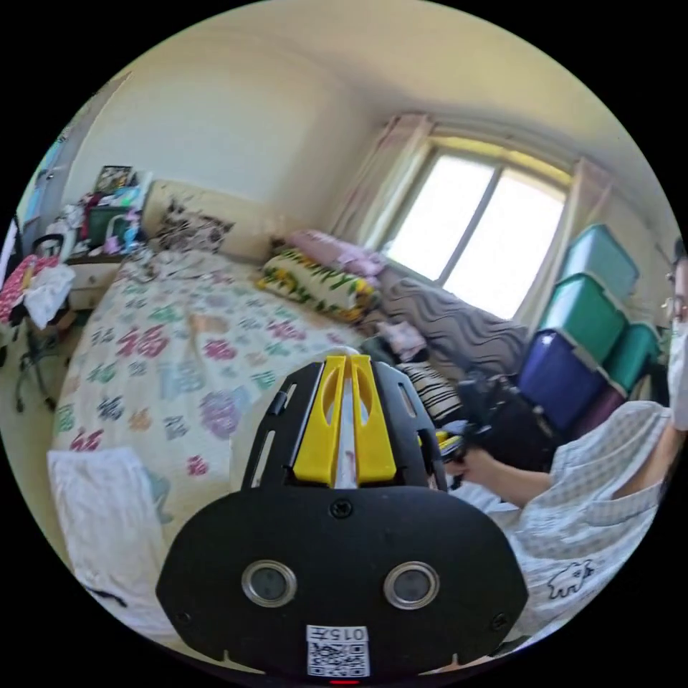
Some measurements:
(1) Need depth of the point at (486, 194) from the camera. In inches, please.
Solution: 48.0in
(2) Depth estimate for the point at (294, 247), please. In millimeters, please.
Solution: 1622mm
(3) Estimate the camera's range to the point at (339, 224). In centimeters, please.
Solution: 186.1cm
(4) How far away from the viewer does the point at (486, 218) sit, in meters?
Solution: 1.274m
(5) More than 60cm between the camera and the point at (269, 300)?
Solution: yes
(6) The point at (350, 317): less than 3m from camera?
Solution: yes
